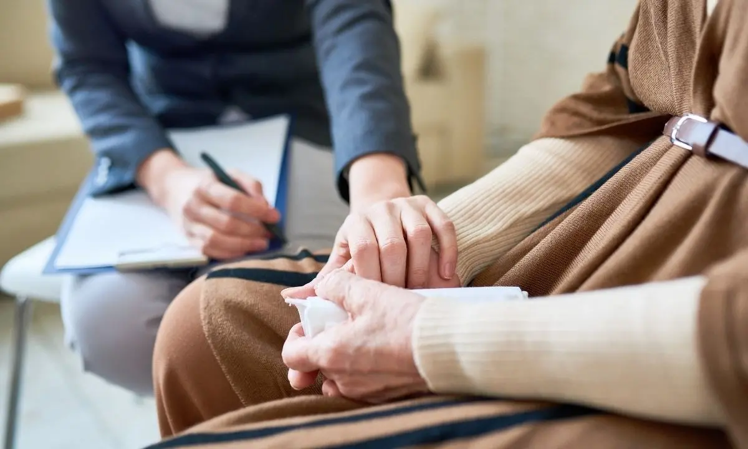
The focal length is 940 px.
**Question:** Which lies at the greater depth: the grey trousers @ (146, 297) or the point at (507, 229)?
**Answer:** grey trousers @ (146, 297)

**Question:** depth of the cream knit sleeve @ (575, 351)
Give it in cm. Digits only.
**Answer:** 66.7

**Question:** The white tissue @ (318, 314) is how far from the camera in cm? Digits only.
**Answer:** 75.2

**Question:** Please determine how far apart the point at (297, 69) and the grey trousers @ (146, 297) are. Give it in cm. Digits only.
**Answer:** 37.1

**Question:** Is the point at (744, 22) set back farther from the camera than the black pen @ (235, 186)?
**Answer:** no

